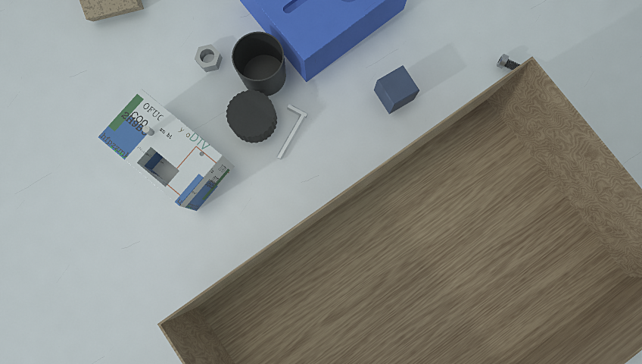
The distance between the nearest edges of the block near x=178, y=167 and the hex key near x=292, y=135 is 4.8 centimetres.
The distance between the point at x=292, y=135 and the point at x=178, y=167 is 13.0 centimetres.
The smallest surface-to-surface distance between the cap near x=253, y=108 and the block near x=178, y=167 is 2.8 centimetres.
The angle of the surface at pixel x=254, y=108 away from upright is 90 deg.
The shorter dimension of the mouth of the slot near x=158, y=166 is 2.1 centimetres.
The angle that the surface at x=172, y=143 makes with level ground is 0 deg.
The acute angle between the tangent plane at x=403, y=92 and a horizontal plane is 0 deg.
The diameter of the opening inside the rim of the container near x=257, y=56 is 5.2 centimetres.
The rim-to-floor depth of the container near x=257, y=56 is 5.0 centimetres.
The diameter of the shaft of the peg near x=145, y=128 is 0.7 centimetres.
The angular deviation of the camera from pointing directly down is 8 deg.
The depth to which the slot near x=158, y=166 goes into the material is 4.0 centimetres.
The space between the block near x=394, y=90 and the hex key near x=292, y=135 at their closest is 8.0 centimetres.
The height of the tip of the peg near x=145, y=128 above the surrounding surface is 1.3 centimetres.
